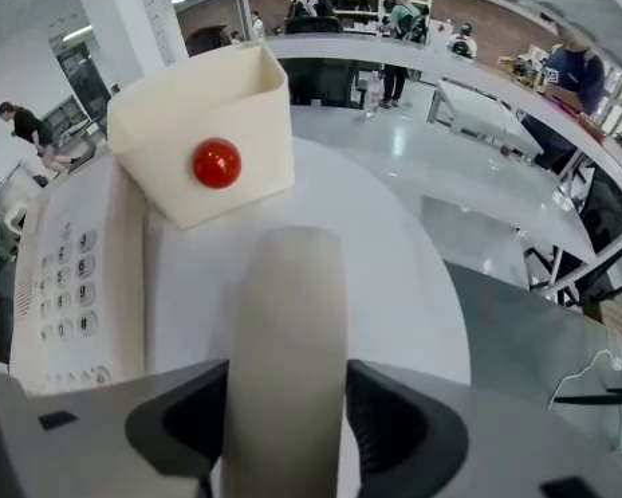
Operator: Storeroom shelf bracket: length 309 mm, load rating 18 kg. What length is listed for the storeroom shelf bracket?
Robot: The shelf bracket's listed length is 309 mm.
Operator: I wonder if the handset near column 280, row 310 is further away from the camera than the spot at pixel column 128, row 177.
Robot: nope
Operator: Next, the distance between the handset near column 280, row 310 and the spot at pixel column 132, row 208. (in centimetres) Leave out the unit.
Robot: 14.6
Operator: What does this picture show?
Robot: A gripper holds a long whitish object above a round white surface, with a push-button telephone and a cream container with a red round spot nearby, and people in the room behind.
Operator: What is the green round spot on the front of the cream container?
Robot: The round spot is red, not green.
